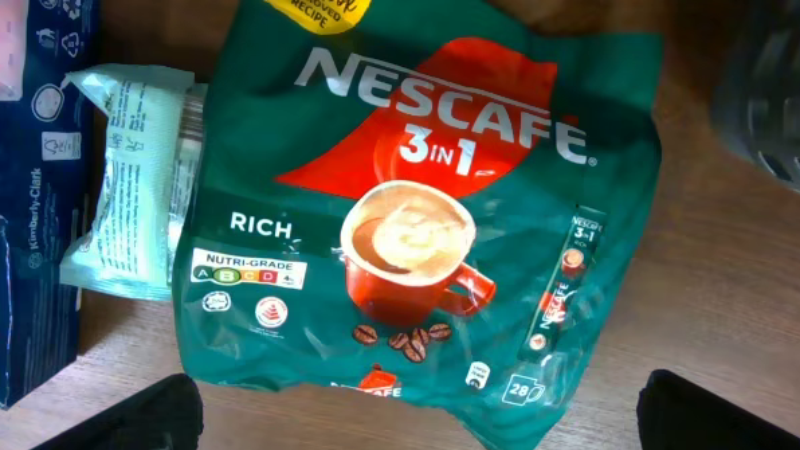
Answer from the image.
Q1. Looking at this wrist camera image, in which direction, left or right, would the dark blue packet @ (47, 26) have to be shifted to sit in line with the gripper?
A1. right

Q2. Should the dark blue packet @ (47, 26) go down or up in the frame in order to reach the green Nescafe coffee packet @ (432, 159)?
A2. down

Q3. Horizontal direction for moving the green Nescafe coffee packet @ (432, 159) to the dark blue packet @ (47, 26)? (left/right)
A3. left

